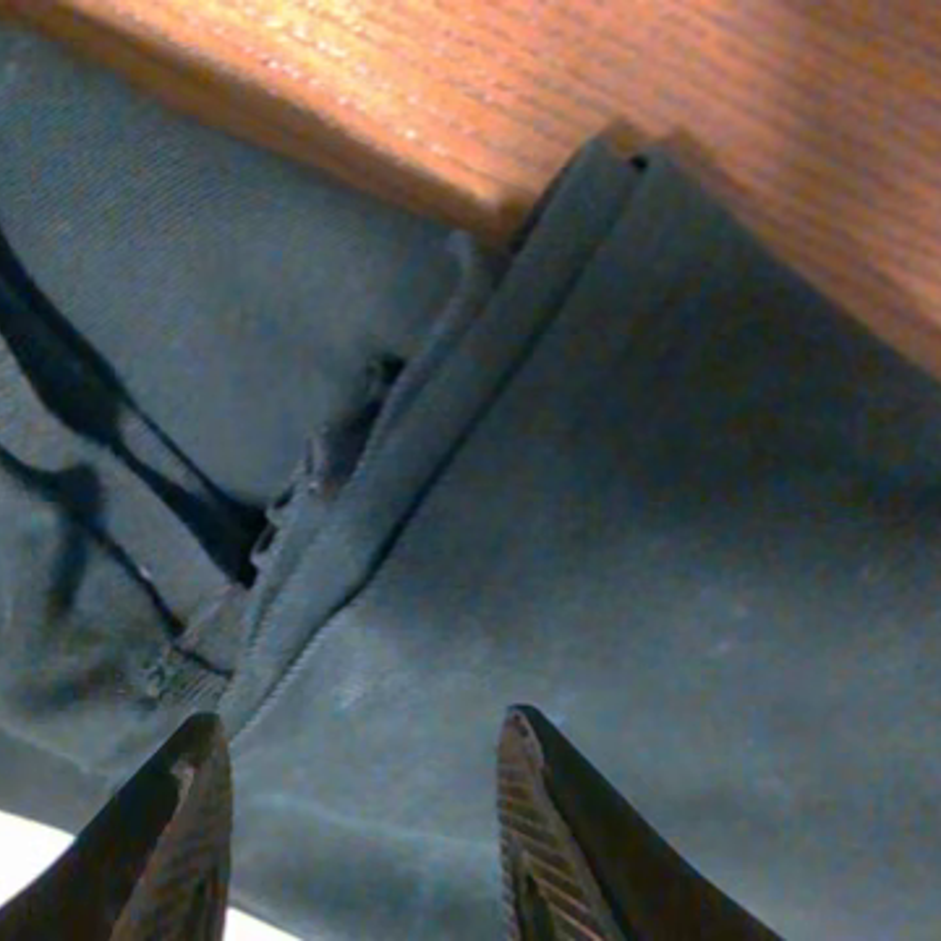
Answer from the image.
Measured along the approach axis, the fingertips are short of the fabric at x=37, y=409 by 5.7cm.
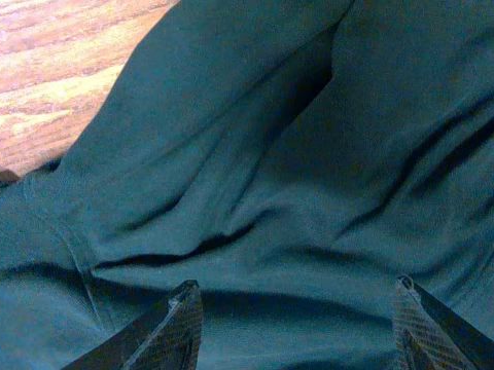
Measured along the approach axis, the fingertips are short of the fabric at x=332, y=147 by 13.5cm.
